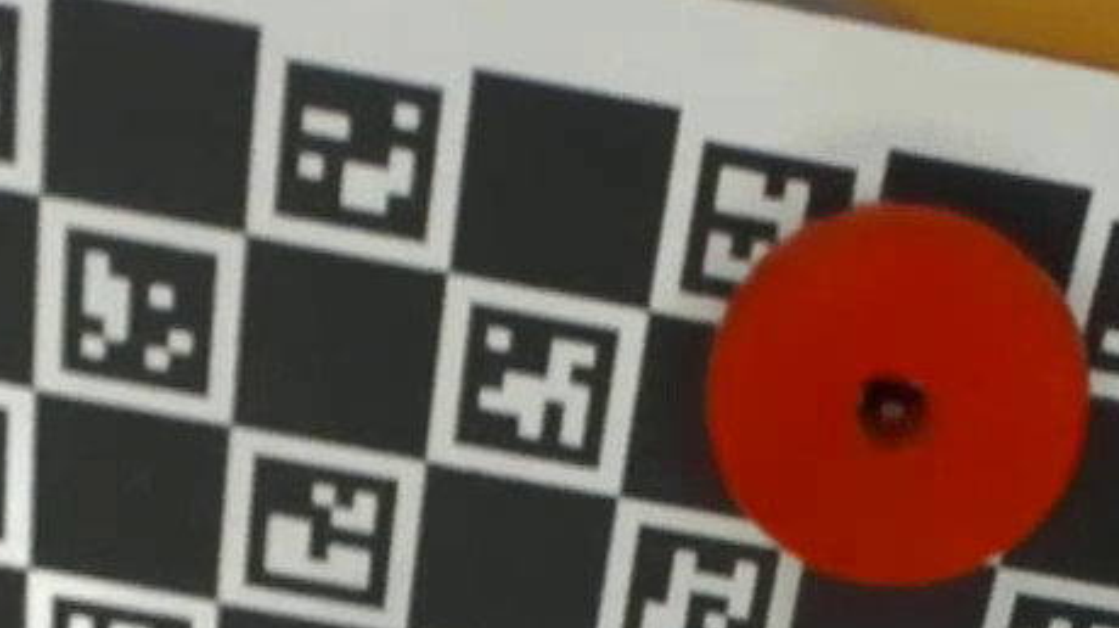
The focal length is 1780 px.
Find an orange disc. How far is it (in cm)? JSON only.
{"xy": [903, 378], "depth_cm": 16.6}
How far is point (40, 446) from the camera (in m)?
0.183
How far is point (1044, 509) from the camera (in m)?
0.172
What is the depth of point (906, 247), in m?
0.163
